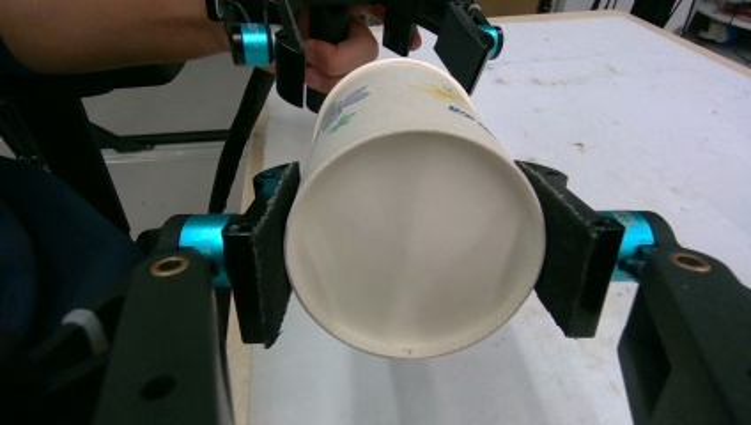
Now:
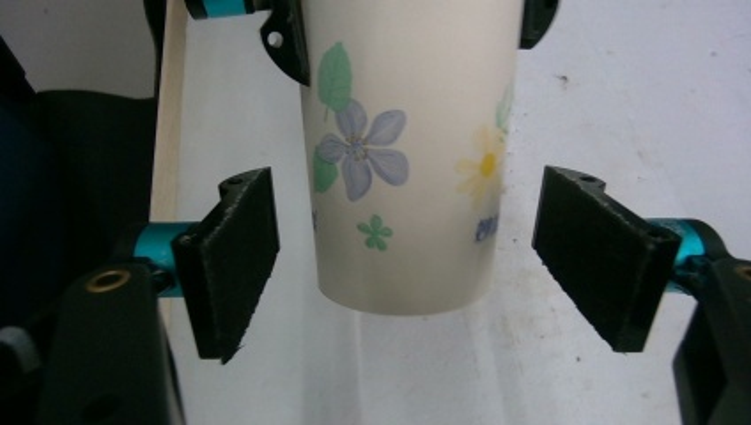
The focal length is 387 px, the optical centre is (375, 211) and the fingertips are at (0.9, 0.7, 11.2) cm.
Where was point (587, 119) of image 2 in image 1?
[611, 170]
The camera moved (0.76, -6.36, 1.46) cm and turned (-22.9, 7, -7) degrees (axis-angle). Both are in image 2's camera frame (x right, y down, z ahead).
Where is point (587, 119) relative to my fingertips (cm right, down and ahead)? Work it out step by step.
Match in image 1: (611, 170)
Lens distortion: small
With the camera's turn undone = (611, 170) rotated by (22.9, -7, 7) degrees = (585, 36)
Parallax in y = 36 - 119 = -83 px
Pixels from centre = 36 - 211 = -175 px
Depth = (focal length * move down - pixels from centre * move ahead) / parallax = (387 * (-6.36) - (-175) * 1.46) / (-83) = (-2461.32 - (-255.5)) / (-83) = -2205.82 / (-83) = 26.6 cm
Right of the camera: about 14.8 cm
Down from the camera: about -6.4 cm
From the fingertips = (right, down, depth) - fingertips = (14.8, -6.4, 26.6) - (0.9, 0.7, 11.2) = (13.9, -7.1, 15.4) cm
If I closed now, would that point be between the fingertips? no
